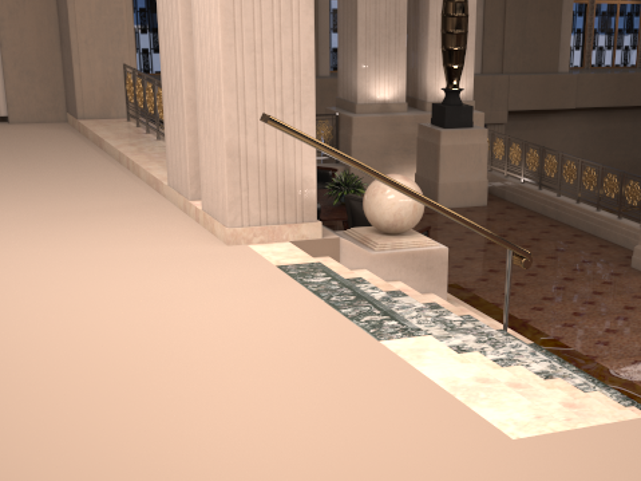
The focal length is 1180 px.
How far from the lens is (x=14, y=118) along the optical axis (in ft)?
48.1

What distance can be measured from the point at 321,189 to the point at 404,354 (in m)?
7.44

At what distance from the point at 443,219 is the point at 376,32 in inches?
115

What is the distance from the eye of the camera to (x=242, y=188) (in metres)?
8.94

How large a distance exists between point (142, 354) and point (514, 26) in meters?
18.9

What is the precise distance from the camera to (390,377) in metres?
6.19

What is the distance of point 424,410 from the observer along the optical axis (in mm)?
5716

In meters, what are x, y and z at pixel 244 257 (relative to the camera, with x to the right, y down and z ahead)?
(-0.54, 0.13, 8.63)

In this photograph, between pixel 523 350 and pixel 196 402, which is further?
pixel 523 350

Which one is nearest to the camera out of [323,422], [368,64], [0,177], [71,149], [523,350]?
[323,422]

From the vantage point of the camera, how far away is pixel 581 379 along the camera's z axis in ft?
26.5

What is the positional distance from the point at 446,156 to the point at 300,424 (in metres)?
9.71

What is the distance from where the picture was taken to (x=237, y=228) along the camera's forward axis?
8971mm

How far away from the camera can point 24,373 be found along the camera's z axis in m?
6.28

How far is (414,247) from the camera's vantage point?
9.60m

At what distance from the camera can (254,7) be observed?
8.71 meters

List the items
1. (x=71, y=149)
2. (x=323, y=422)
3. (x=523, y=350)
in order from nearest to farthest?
(x=323, y=422), (x=523, y=350), (x=71, y=149)

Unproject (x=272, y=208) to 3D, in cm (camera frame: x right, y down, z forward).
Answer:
(-35, -23, 906)

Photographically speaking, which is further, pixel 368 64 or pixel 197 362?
pixel 368 64

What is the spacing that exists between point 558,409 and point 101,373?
2400mm

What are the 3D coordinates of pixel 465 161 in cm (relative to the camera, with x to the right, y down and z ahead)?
(181, -98, 1505)

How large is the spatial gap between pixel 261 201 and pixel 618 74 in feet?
57.9

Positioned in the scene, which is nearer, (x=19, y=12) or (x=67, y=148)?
(x=67, y=148)
